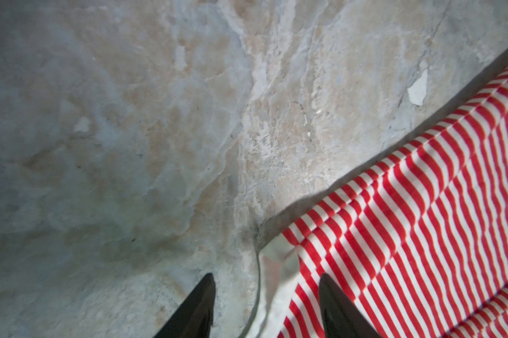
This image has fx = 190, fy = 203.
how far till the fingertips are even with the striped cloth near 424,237 About 4.6 centimetres.
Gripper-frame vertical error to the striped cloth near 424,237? 2.1 centimetres down.
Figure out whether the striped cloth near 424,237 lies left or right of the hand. Right.
